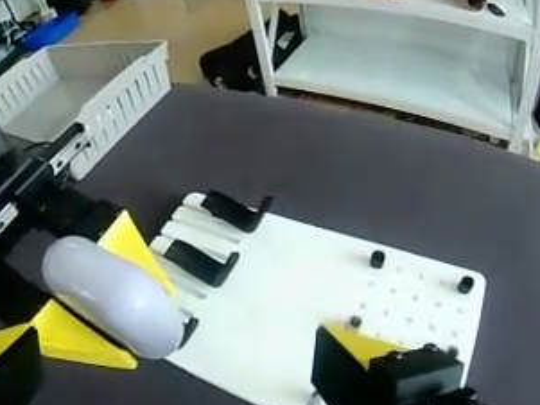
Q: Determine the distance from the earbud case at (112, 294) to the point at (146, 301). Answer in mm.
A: about 11 millimetres
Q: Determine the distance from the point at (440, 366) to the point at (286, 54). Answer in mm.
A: about 1869 millimetres
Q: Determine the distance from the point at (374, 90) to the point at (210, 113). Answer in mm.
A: about 1195 millimetres
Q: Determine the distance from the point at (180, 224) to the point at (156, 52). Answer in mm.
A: about 280 millimetres
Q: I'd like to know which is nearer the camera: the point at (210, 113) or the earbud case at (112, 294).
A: the earbud case at (112, 294)
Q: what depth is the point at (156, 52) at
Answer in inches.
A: about 19.4 inches
